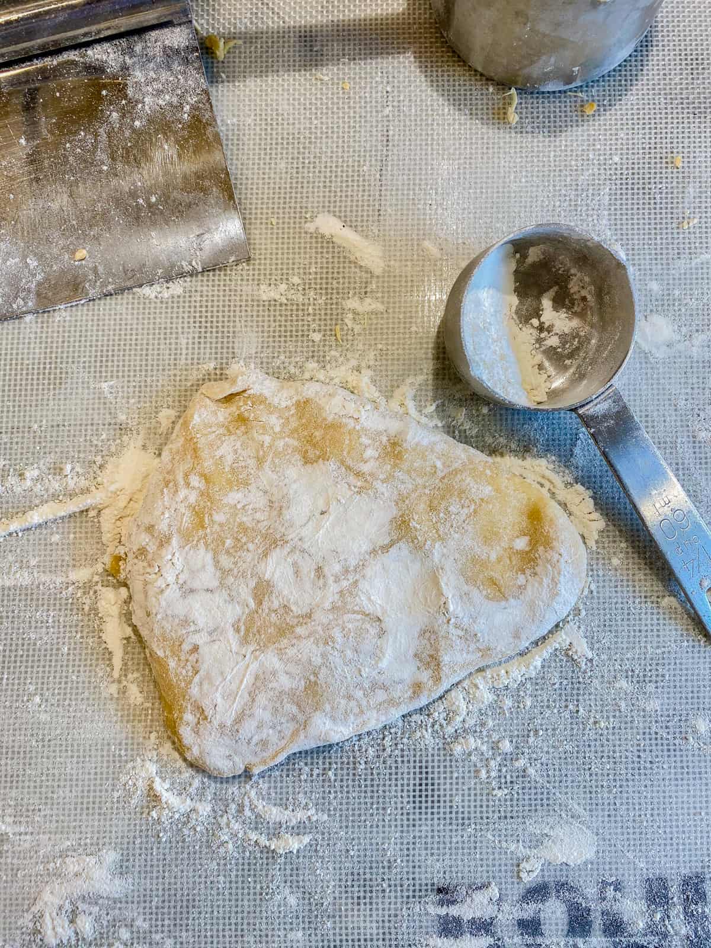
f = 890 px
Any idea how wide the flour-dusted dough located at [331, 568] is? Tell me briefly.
The physical width of the flour-dusted dough located at [331, 568] comes out to 145 mm.
